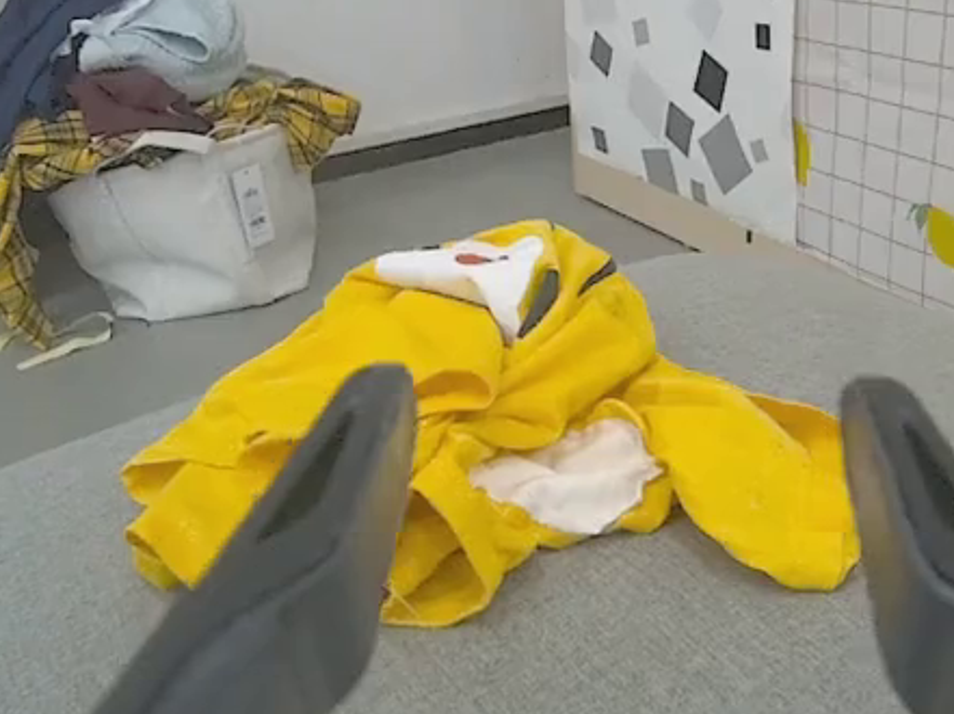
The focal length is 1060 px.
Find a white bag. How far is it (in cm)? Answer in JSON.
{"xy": [187, 228], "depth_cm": 139.0}
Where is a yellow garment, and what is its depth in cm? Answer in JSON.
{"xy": [745, 451], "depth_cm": 34.2}
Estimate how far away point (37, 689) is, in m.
0.326
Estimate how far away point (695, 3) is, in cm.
134.1
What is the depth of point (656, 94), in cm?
147.3
